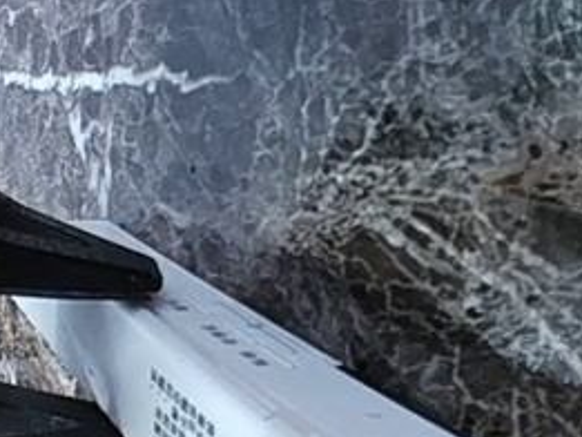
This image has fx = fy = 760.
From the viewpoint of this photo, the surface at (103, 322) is 15.2cm away.
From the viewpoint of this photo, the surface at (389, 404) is 11.7cm away.
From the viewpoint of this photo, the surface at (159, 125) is 19.1cm away.
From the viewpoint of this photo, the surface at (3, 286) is 12.7cm away.
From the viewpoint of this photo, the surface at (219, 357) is 12.8cm away.
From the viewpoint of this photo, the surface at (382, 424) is 11.1cm away.
